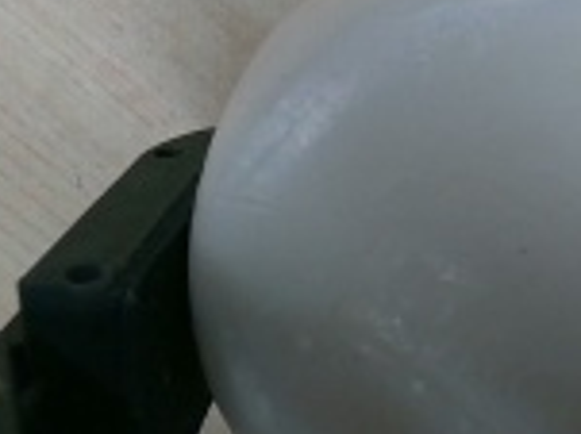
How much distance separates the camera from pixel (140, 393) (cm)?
7.4 cm

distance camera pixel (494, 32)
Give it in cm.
6.3 cm

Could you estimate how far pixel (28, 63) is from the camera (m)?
0.111 m

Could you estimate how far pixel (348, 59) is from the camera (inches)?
2.6 in

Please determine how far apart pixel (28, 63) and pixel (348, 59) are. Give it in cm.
5.8 cm

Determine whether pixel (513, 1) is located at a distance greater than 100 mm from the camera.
no

